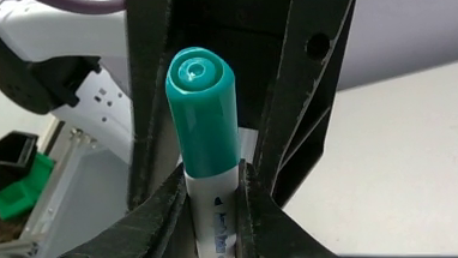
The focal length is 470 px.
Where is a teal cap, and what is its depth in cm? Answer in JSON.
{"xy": [198, 79], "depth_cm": 8.9}
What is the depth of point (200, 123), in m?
0.092
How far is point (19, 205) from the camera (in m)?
1.233
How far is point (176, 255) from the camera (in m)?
0.094
